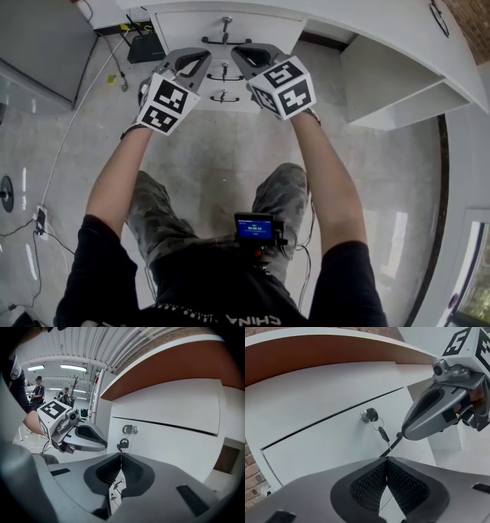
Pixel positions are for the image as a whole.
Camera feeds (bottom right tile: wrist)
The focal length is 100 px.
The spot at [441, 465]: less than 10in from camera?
no
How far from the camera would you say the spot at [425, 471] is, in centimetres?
7.2
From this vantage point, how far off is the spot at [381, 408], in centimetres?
20.0
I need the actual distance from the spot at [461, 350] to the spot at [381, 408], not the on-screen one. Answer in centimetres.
17.2
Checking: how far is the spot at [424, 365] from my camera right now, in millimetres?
377
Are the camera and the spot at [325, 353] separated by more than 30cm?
no
